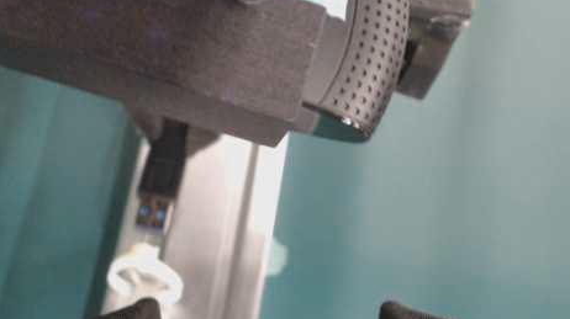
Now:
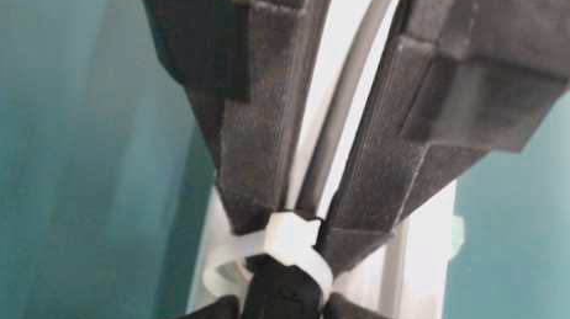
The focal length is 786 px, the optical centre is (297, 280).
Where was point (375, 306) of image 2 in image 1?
[217, 302]
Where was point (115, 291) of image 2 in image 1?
[56, 291]
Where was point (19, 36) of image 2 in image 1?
out of view
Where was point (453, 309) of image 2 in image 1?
[271, 307]
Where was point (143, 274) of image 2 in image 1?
[74, 281]
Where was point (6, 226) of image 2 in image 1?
out of view
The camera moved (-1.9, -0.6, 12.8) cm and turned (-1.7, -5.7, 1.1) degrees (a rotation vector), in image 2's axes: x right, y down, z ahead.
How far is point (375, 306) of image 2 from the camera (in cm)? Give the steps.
Same point in image 1: (217, 302)
Lens distortion: small
Corrected for the turn = (217, 302) rotated by (1.7, 5.7, -1.1) degrees = (296, 279)
Parallax in x = 296 - 375 = -79 px
Pixels from centre = 296 - 297 = -1 px
Depth = (focal length × move right - pixels from centre × move ahead) / parallax = (786 × (-1.9) - (-1) × 12.8) / (-79) = (-1493.4 - (-12.8)) / (-79) = -1480.6 / (-79) = 18.7 cm
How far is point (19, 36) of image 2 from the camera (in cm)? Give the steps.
Same point in image 1: out of view, so can't triangulate
Estimated depth ≈ 22.4 cm
